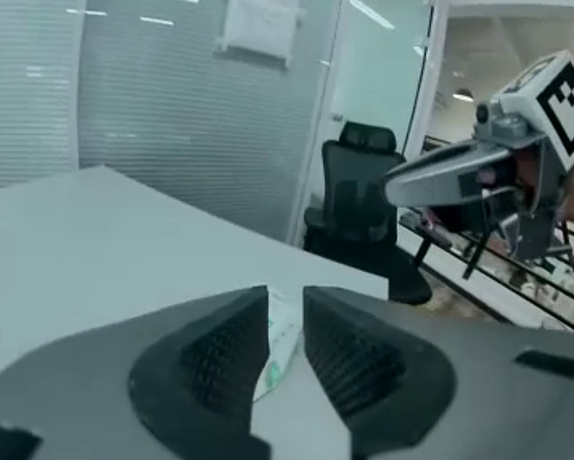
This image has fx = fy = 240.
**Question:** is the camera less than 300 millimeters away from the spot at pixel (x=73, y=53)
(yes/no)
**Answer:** no

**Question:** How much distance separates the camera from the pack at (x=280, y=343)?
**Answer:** roughly 349 millimeters

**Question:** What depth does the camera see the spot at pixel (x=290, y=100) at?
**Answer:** roughly 1013 millimeters

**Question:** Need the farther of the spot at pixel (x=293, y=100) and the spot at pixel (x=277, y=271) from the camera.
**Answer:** the spot at pixel (x=293, y=100)

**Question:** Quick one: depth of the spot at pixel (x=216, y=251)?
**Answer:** roughly 532 millimeters

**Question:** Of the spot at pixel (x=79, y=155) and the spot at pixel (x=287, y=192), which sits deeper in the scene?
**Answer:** the spot at pixel (x=287, y=192)

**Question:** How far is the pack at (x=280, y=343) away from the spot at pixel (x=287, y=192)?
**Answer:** roughly 1009 millimeters

